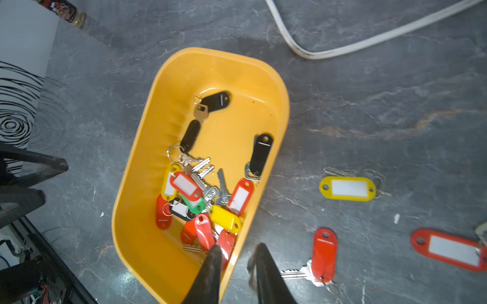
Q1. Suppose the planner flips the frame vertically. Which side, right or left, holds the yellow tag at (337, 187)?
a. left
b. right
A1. b. right

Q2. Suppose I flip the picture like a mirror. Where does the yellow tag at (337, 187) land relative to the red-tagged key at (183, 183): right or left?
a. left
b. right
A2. a. left

